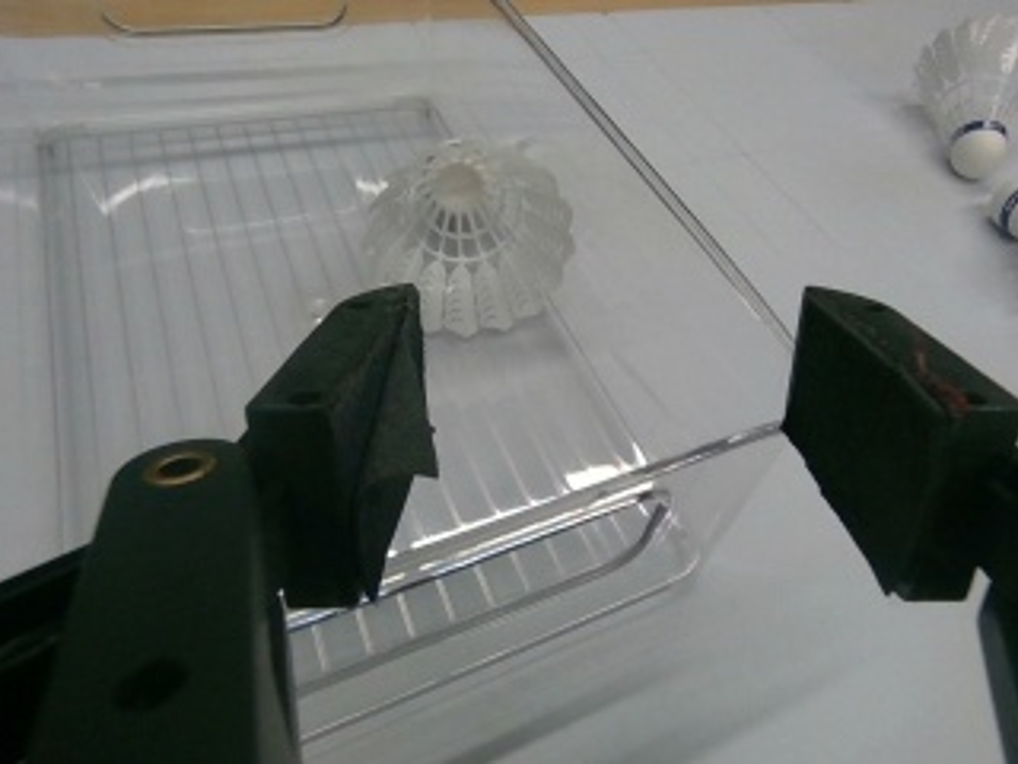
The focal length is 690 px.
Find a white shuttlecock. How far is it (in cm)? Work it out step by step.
Position in the image: (981, 62)
Edges: (918, 67), (1015, 107)
Apparent size = √((1015 - 918)² + (107 - 67)²) = 105 px
Physical size ≈ 5.6 cm
Distance = focal length · physical size / apparent size = 690 · 5.6 / 105 = 36.8 cm
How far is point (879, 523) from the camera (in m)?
0.088
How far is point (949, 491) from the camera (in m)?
0.079
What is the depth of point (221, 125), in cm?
28.5
